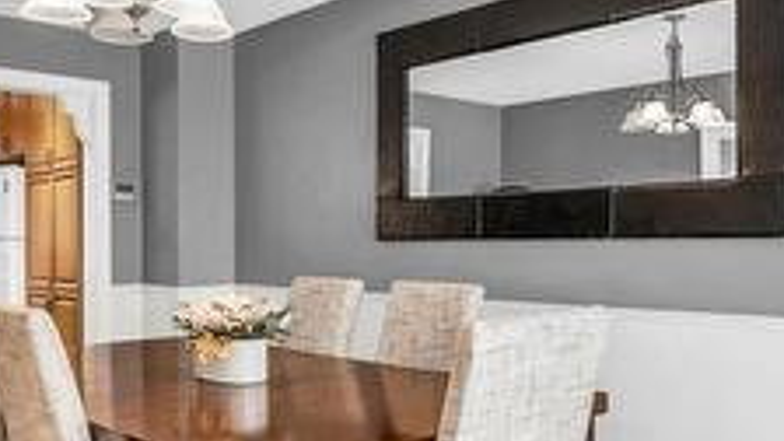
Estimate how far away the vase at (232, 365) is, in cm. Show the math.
Endpoints: (193, 362), (269, 362)
Physical size ≈ 21.3 cm
Size in the image = 269 - 193 = 76 px
Focal length ≈ 840 px
Depth = focal length · physical size / size in the image = 840 · 21.3 / 76 = 235.4 cm
